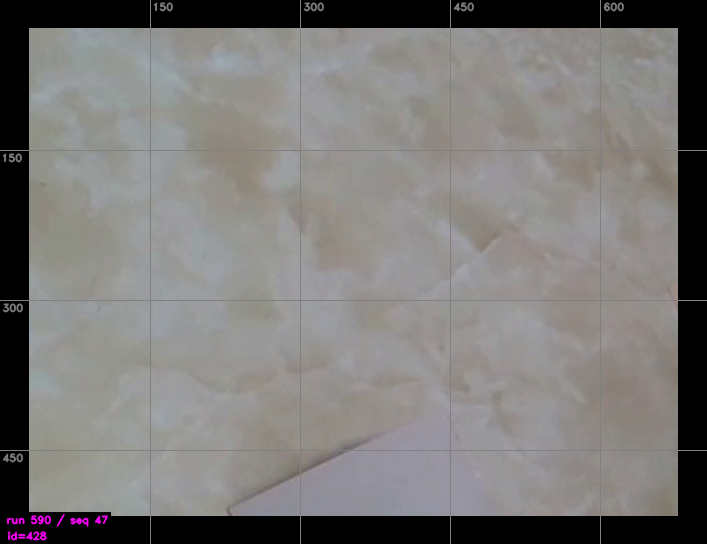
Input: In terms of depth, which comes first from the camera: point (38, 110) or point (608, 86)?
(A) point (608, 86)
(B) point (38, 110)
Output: (B) point (38, 110)
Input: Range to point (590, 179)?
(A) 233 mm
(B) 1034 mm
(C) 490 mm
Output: (C) 490 mm
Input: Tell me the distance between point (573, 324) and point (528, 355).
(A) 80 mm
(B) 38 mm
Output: (B) 38 mm
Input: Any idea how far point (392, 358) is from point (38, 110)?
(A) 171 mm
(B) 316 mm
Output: (A) 171 mm
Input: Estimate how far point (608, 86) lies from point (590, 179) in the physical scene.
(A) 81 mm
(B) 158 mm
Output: (A) 81 mm
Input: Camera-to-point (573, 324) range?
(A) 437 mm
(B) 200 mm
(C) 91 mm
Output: (A) 437 mm
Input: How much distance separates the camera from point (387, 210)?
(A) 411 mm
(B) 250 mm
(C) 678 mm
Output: (A) 411 mm
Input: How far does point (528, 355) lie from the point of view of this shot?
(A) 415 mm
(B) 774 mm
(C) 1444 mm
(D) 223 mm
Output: (A) 415 mm
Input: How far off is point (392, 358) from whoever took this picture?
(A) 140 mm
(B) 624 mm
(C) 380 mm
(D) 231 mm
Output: (C) 380 mm
